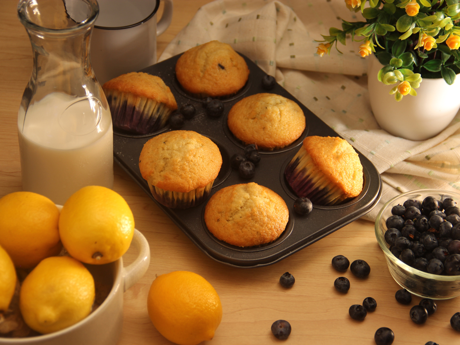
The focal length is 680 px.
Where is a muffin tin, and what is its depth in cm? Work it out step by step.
Pixel: (262, 175)
Edge pixels: (115, 129), (343, 225)
Apparent span = sqrt((343 - 115)**2 + (225 - 129)**2) = 247 px
Actual span ~ 23.4 cm
Distance = focal length * actual span / apparent span = 680 * 23.4 / 247 = 64.4 cm
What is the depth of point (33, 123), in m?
0.558
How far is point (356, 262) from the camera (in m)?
0.604
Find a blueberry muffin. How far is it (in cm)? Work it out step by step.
Pixel: (180, 167)
Edge pixels: (140, 170), (221, 163)
Apparent span = sqrt((221 - 140)**2 + (170 - 163)**2) = 81 px
Actual span ~ 7.4 cm
Distance = focal length * actual span / apparent span = 680 * 7.4 / 81 = 62.1 cm
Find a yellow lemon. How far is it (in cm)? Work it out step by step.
Pixel: (96, 225)
Edge pixels: (88, 186), (105, 263)
Apparent span = sqrt((105 - 88)**2 + (263 - 186)**2) = 79 px
Actual span ~ 5.5 cm
Distance = focal length * actual span / apparent span = 680 * 5.5 / 79 = 47.3 cm
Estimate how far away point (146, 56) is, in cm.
74.3
